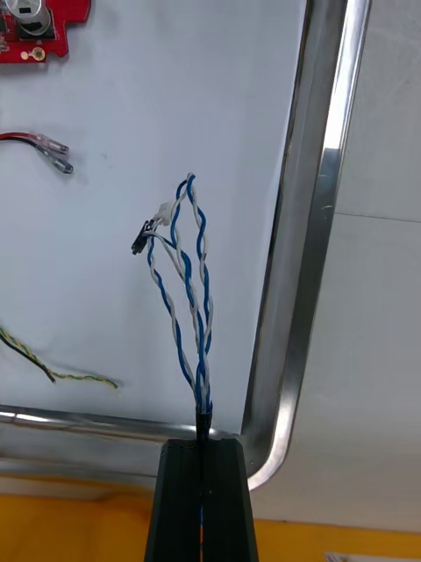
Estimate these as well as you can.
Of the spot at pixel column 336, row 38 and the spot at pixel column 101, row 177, the spot at pixel column 101, row 177 is lower.
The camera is 20.1 cm above the table.
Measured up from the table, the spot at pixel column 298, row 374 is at 3.1 cm.
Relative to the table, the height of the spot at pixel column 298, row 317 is 3.0 cm.
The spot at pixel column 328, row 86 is 2.9 cm above the table.
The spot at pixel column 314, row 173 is 2.9 cm above the table.
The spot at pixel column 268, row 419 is 2.4 cm above the table.
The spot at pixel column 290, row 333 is 3.0 cm above the table.
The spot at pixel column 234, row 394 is 0.0 cm above the table.
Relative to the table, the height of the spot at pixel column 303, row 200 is 2.1 cm.
